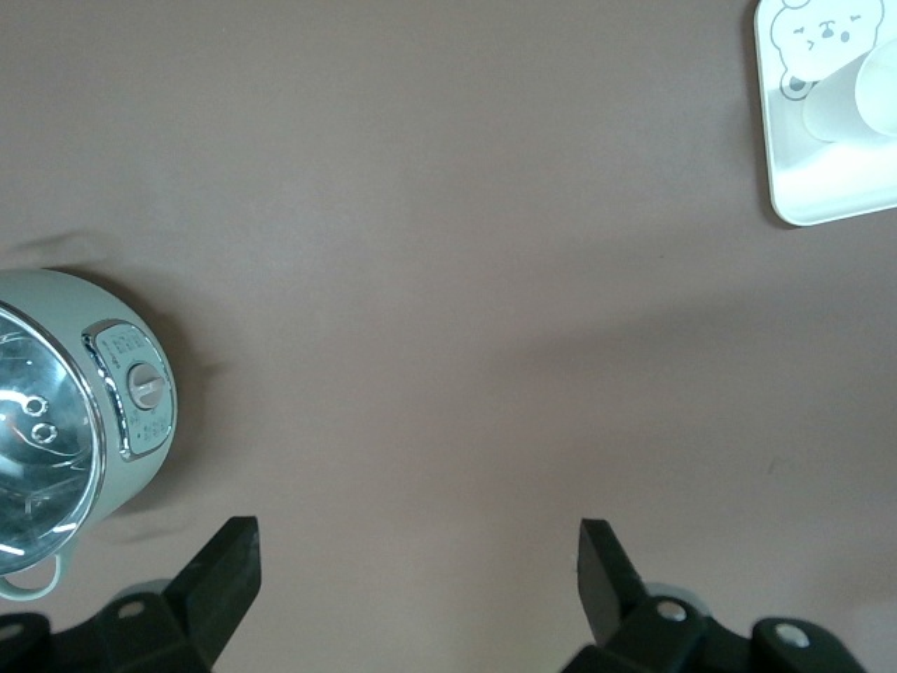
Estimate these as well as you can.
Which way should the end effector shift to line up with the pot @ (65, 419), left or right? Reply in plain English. Horizontally, the pot @ (65, 419) is offset from the gripper to the left.
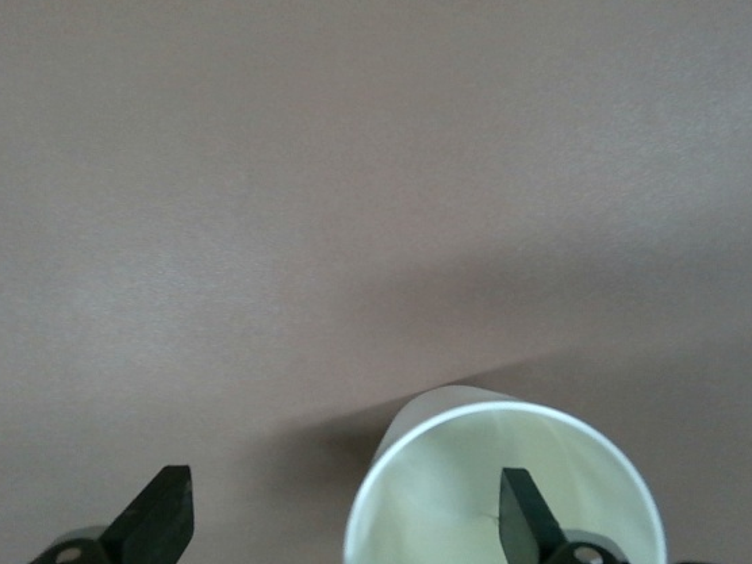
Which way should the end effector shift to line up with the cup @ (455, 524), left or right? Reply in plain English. Horizontally, the cup @ (455, 524) is offset from the gripper to the right.
